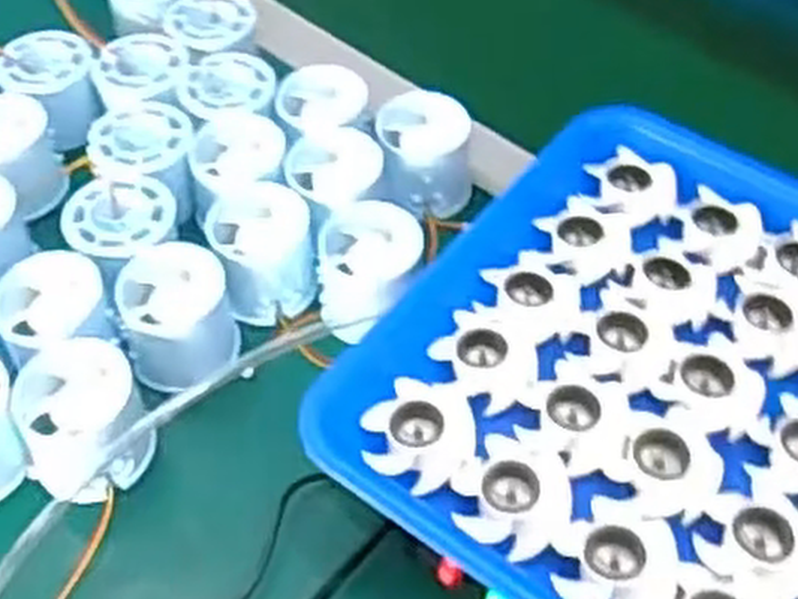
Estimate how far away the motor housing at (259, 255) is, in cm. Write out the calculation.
Endpoints: (265, 181), (265, 328)
Actual size ≈ 7.7 cm
Size in the image = 328 - 181 = 147 px
Focal length ≈ 1100 px
Distance from the camera = focal length × actual size / size in the image = 1100 × 7.7 / 147 = 57.6 cm
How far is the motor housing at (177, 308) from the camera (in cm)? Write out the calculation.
Endpoints: (157, 245), (196, 385)
Actual size ≈ 7.2 cm
Size in the image = √((196 - 157)² + (385 - 245)²) = 145 px
Distance from the camera = focal length × actual size / size in the image = 1100 × 7.2 / 145 = 54.6 cm
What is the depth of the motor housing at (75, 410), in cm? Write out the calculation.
Endpoints: (52, 345), (101, 498)
Actual size ≈ 7.4 cm
Size in the image = √((101 - 52)² + (498 - 345)²) = 161 px
Distance from the camera = focal length × actual size / size in the image = 1100 × 7.4 / 161 = 50.6 cm
